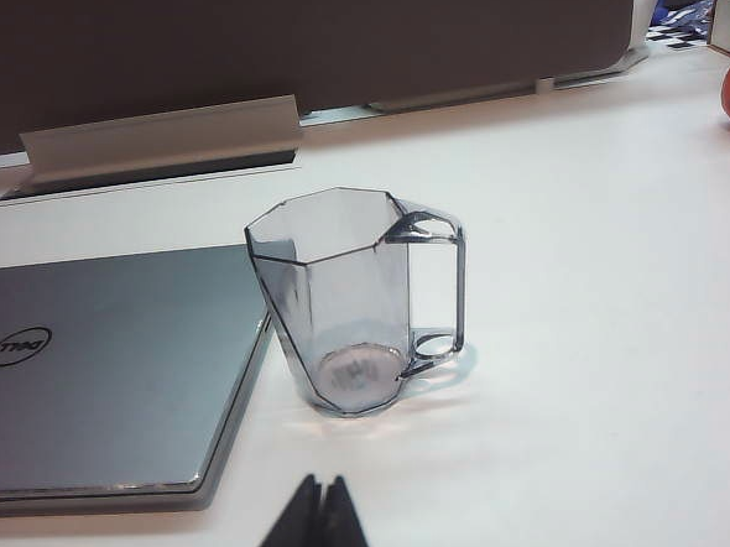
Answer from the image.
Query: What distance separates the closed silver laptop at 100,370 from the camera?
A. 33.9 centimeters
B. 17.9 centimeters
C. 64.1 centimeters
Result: A. 33.9 centimeters
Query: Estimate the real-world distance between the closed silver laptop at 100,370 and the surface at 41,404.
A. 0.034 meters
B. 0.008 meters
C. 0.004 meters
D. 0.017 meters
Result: A. 0.034 meters
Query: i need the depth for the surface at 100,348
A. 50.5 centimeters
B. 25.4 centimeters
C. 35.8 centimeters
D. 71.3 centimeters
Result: C. 35.8 centimeters
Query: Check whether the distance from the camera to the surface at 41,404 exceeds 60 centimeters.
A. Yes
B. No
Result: B. No
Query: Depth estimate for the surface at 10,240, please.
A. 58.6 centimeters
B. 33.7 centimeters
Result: A. 58.6 centimeters
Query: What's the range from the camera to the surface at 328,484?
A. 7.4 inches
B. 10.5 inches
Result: B. 10.5 inches
